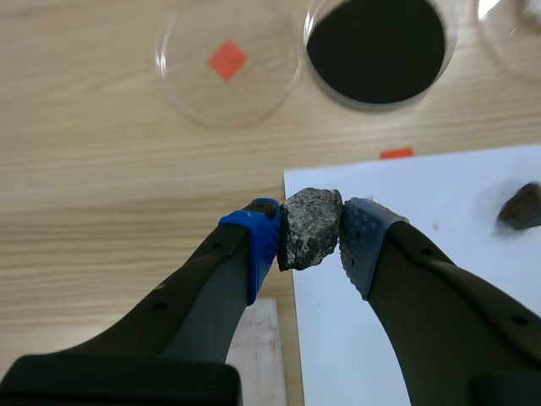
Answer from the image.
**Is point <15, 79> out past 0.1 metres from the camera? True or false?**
true

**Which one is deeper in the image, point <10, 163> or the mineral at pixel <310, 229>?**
point <10, 163>

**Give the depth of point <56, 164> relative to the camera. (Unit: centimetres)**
approx. 21.3 centimetres

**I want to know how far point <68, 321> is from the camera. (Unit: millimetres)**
approx. 212 millimetres

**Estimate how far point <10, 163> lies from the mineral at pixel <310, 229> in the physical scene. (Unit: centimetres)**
approx. 21.0 centimetres

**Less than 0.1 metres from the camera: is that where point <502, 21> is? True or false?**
false

